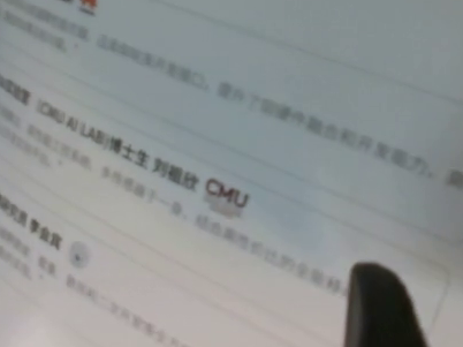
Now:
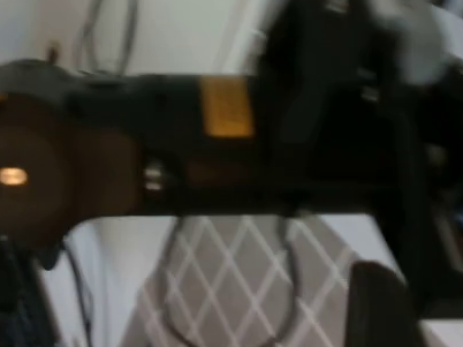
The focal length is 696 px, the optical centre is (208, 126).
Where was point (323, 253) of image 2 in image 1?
out of view
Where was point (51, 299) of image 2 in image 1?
out of view
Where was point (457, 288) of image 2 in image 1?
moved
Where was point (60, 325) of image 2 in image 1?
out of view
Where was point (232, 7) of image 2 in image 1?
out of view
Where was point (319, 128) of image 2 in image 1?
out of view
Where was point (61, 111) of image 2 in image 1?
moved
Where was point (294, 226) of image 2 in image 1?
out of view
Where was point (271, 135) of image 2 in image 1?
out of view
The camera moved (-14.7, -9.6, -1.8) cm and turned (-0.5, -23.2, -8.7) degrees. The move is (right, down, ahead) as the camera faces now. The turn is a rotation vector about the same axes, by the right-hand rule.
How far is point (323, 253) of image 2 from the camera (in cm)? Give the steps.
Match in image 1: out of view, so can't triangulate
Depth by eye ≈ 46.1 cm
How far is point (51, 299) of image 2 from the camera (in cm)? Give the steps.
Match in image 1: out of view, so can't triangulate
Depth by eye ≈ 88.5 cm
